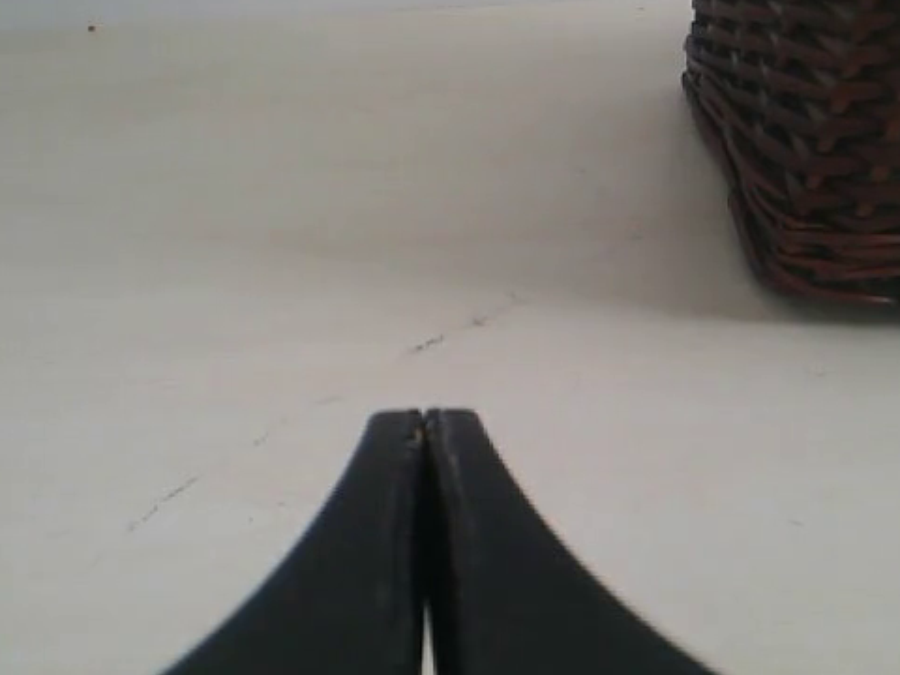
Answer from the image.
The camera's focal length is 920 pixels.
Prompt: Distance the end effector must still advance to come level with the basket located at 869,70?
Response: roughly 23.4 centimetres

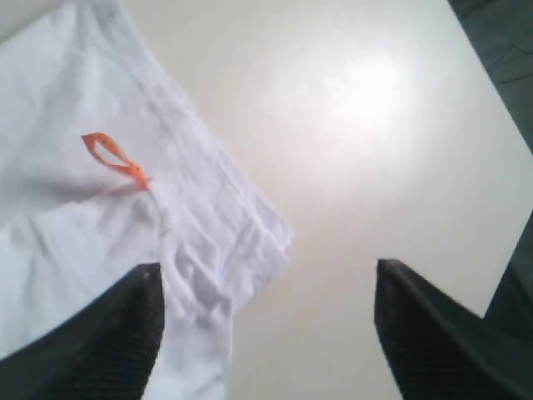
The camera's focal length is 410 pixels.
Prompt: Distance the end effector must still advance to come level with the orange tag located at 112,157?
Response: roughly 17.6 centimetres

